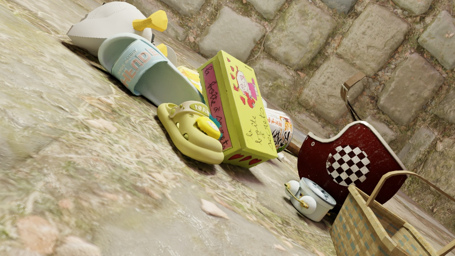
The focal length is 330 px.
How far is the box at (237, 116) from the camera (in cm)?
67.1
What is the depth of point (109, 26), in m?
0.706
